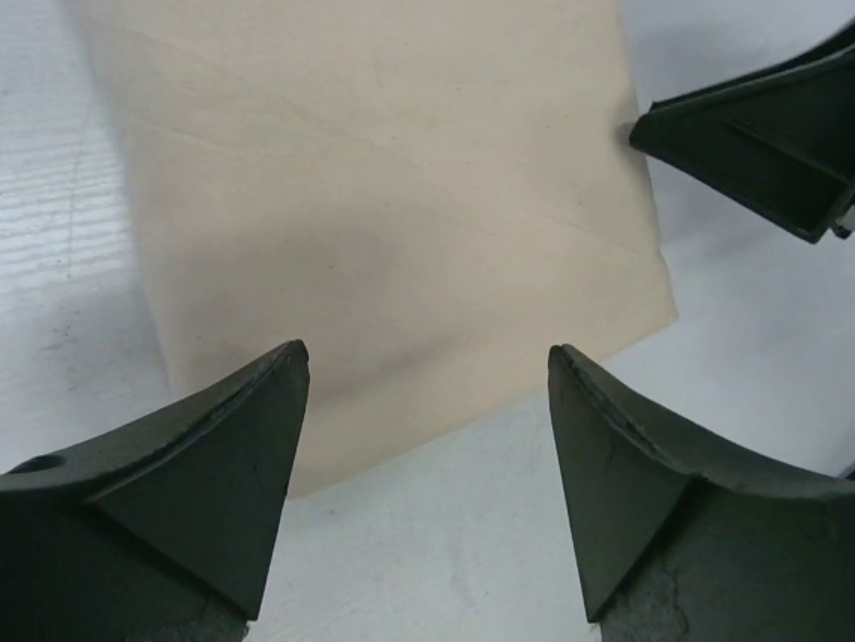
Question for the scene: gripper goes 80 millimetres ahead in its facing direction — is the cloth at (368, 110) still beyond it? True or false? -> True.
Is the pointing axis of your fingers within 32 millimetres of the cloth? True or false? -> False.
